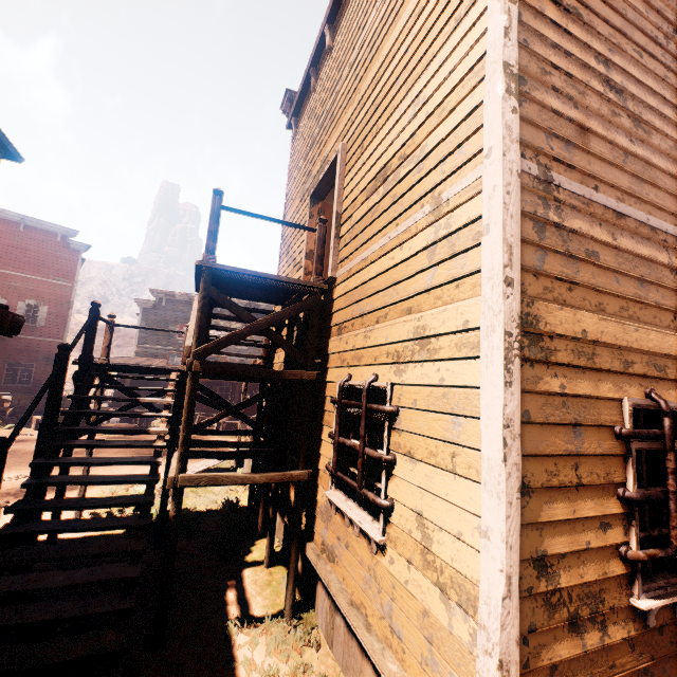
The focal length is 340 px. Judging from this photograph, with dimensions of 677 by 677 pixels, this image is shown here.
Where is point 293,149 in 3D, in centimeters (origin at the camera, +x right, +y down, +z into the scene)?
(-135, -569, 1020)

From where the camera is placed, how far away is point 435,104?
132 inches

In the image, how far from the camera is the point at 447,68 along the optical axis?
3.24m

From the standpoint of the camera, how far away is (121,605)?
3.63 metres

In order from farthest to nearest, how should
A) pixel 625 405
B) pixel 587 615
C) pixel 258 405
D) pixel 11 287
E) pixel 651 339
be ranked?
pixel 11 287 > pixel 258 405 > pixel 651 339 > pixel 625 405 > pixel 587 615

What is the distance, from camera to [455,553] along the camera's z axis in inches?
95.0

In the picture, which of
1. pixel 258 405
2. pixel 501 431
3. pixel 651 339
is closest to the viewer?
pixel 501 431

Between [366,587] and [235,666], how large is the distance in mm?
1989

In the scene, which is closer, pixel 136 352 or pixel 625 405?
pixel 625 405

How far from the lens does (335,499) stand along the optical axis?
4199 mm

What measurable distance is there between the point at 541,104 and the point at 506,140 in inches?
25.1

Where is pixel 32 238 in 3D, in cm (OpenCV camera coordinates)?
(-2050, -669, 2266)

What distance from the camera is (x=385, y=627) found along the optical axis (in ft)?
10.1

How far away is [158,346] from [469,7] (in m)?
24.1

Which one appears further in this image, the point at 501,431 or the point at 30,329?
the point at 30,329

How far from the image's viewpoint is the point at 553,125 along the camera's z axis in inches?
108

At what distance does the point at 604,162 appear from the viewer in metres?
2.99

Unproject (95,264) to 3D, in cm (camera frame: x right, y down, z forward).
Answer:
(-5415, -1640, 7550)

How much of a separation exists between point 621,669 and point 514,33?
15.6 feet

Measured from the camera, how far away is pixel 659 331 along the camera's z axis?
302 cm

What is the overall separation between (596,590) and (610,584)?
0.17 m

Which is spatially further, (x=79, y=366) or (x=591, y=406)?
(x=79, y=366)

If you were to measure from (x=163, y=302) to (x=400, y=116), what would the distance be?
23.0 metres
